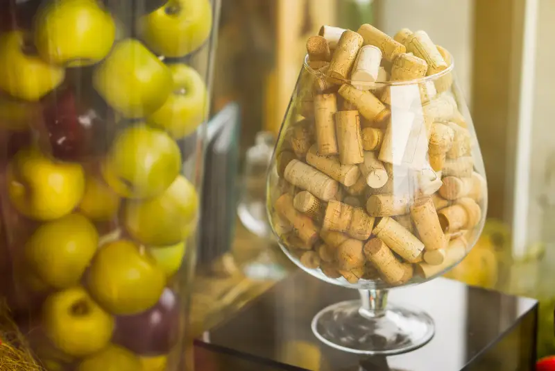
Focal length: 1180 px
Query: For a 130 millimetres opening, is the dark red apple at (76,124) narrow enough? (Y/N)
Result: Y
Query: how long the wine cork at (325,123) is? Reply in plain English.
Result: The estimate for the length of the wine cork at (325,123) is 47 millimetres.
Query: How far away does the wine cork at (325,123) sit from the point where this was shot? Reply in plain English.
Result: The distance between the camera and the wine cork at (325,123) comes out to 913 millimetres.
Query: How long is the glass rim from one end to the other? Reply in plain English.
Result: Measured end to end, the glass rim is approximately 114 millimetres.
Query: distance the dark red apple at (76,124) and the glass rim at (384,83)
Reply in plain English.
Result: The segment joining the dark red apple at (76,124) and the glass rim at (384,83) has a length of 237 millimetres.
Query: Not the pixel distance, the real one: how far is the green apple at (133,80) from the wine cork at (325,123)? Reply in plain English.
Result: The Euclidean distance from the green apple at (133,80) to the wine cork at (325,123) measures 152 millimetres.
